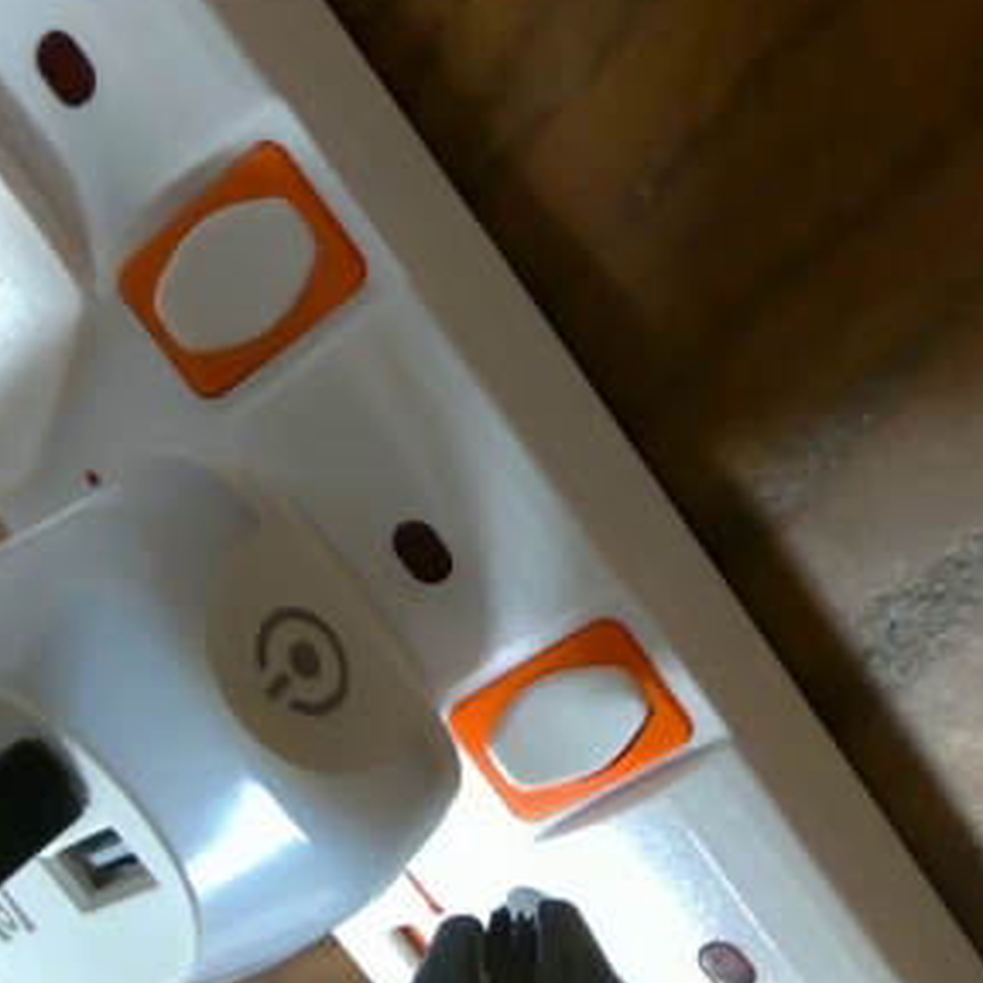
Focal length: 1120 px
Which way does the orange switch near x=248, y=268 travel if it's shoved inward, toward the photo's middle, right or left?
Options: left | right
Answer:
right
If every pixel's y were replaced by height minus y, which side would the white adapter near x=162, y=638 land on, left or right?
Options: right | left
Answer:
left
